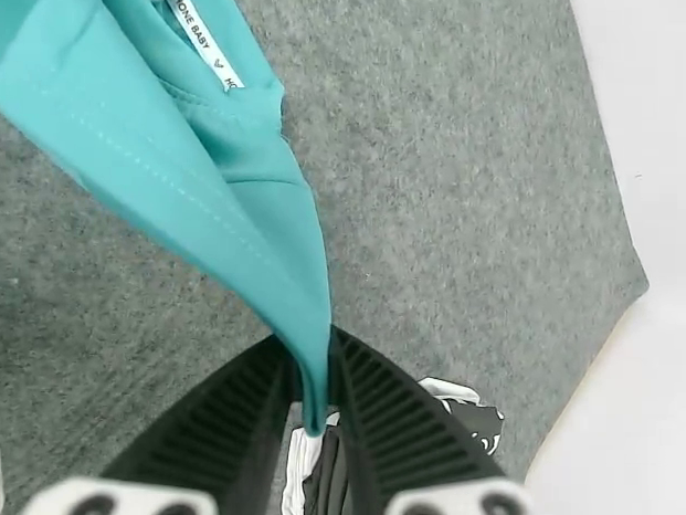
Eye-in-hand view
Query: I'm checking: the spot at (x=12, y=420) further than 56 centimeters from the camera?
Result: No
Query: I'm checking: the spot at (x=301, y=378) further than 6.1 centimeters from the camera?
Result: Yes
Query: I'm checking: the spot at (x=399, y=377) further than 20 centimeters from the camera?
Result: No
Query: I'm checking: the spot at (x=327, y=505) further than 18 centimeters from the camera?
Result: Yes
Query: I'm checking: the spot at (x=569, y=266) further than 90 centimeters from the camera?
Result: No
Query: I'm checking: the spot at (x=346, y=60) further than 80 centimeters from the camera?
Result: No
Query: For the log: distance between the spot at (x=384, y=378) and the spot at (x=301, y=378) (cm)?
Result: 2.3 centimeters
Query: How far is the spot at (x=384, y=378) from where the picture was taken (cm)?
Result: 11.1 centimeters
